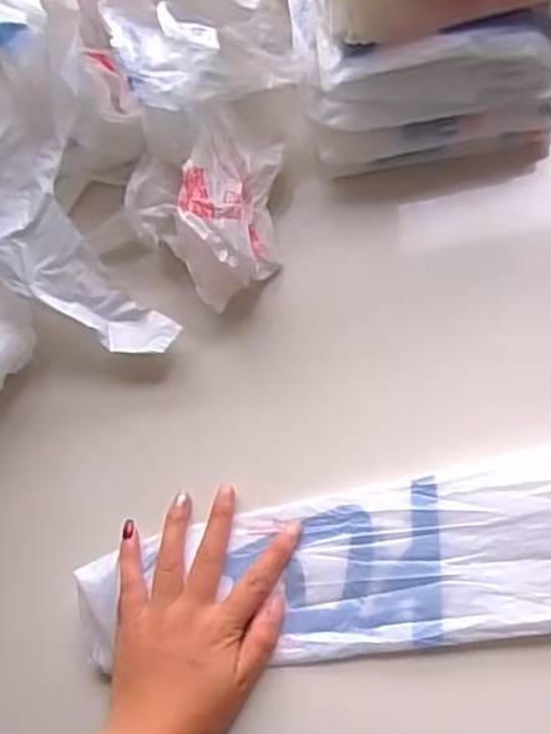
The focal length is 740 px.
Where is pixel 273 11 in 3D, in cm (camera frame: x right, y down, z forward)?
(0.2, -24.7, 58.6)

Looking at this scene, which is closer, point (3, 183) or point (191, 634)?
point (191, 634)

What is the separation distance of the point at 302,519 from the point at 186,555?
81mm

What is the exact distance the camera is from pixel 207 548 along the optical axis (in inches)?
18.75

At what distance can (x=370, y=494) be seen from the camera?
47.5 cm

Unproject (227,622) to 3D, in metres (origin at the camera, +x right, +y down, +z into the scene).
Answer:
(-0.031, 0.165, 0.459)

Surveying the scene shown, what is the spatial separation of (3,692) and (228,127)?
0.492 metres

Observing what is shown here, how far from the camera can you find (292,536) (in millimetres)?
476

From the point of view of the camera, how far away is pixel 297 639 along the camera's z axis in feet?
1.506

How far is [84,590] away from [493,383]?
0.351 metres

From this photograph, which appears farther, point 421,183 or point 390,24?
point 421,183

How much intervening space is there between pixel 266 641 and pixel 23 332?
10.63 inches

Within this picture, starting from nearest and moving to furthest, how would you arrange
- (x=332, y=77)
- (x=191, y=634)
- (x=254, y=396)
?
(x=191, y=634), (x=332, y=77), (x=254, y=396)

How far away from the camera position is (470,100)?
1.693 feet

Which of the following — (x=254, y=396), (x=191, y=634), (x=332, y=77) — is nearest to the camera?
(x=191, y=634)

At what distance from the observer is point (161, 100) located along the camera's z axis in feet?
1.638

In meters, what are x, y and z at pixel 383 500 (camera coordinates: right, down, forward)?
(0.071, 0.088, 0.470)

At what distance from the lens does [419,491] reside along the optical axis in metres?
0.467

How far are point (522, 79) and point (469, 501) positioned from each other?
270 millimetres

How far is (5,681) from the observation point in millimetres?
621

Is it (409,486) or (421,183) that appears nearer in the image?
(409,486)

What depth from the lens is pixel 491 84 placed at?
0.510m

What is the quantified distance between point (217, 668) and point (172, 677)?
2.8 cm
